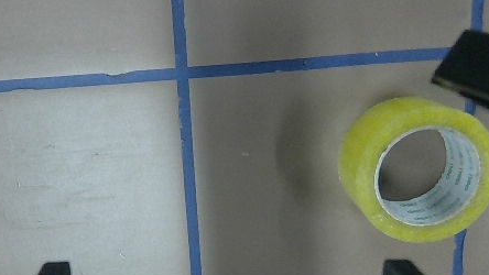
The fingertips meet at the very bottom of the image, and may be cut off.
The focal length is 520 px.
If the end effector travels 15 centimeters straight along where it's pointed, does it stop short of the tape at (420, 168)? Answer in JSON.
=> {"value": true}
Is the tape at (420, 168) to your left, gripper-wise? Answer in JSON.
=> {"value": false}
